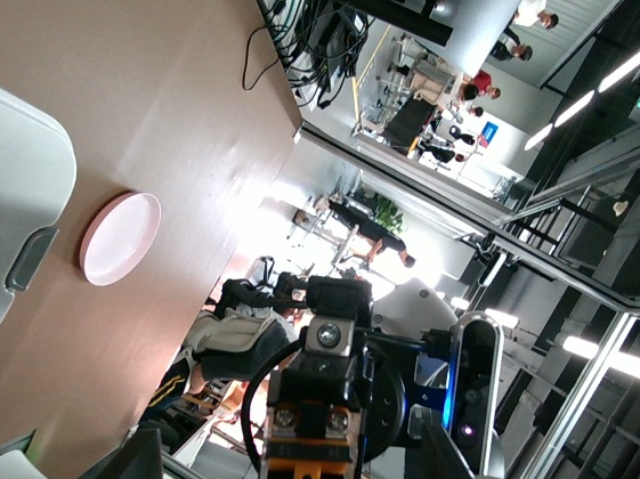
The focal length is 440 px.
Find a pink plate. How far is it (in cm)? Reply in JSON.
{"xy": [119, 236], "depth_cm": 78.9}
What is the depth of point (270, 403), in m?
0.20
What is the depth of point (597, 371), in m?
1.33
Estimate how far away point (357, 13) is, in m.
1.14
